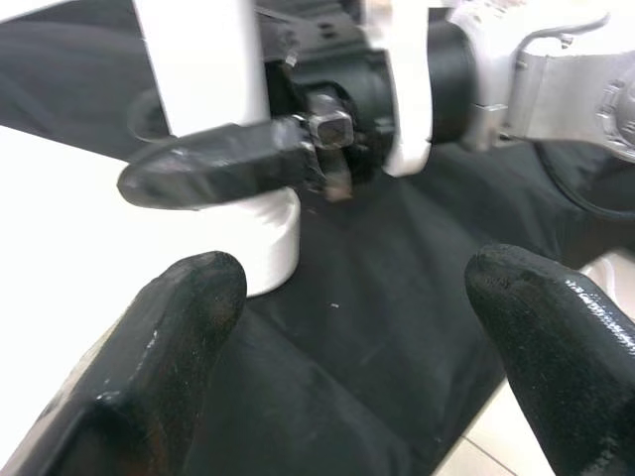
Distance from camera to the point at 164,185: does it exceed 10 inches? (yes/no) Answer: No
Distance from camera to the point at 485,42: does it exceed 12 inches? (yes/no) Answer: No
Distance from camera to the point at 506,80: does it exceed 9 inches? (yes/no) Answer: No
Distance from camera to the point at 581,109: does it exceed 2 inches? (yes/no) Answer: Yes
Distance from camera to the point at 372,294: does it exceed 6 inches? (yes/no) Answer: Yes
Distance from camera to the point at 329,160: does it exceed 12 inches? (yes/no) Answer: No
